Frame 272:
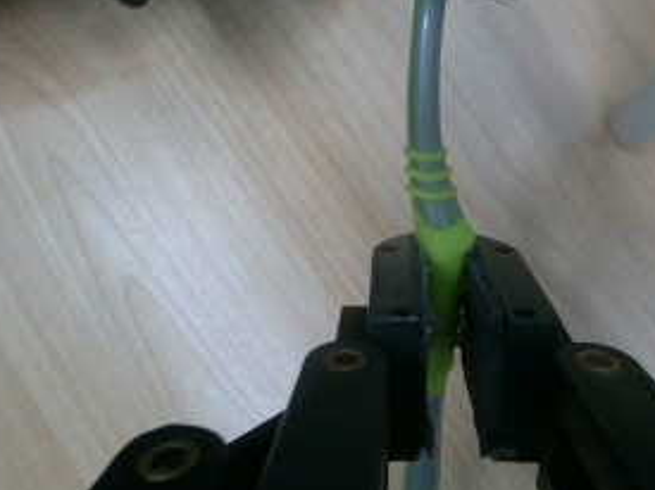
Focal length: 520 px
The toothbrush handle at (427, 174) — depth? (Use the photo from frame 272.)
3.7 inches
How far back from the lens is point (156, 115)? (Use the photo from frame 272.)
7.3 inches
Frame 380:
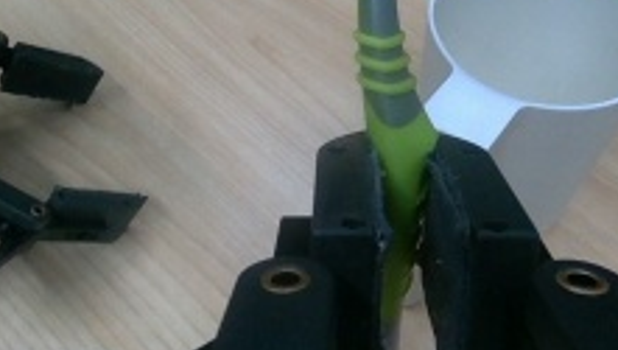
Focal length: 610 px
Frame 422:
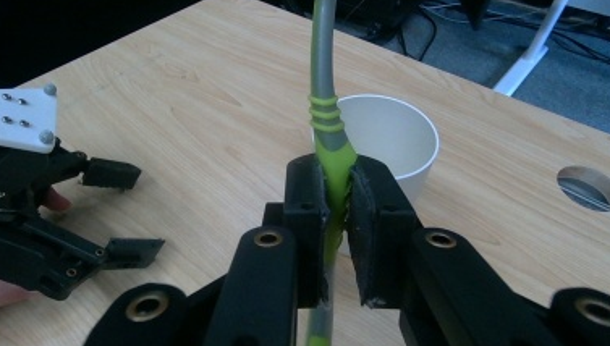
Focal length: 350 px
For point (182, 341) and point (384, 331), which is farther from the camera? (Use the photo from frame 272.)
point (182, 341)
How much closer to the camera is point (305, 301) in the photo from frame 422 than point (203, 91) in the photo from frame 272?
4.1 inches
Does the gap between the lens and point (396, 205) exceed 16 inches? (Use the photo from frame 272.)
no
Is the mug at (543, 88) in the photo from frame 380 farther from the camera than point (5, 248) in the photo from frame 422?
yes
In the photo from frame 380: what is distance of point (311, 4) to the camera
13.5 inches
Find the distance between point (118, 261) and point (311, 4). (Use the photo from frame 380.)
6.9 inches
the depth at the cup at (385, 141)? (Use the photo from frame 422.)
10.1 inches
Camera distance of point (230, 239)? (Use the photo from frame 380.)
10.4 inches
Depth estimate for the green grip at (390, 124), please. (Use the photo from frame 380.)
3.8 inches
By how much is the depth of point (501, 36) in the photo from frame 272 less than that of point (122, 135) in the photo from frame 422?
7.1 inches
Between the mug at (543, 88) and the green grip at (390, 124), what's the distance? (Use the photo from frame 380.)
7.0 inches
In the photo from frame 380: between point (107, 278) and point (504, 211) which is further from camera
point (107, 278)
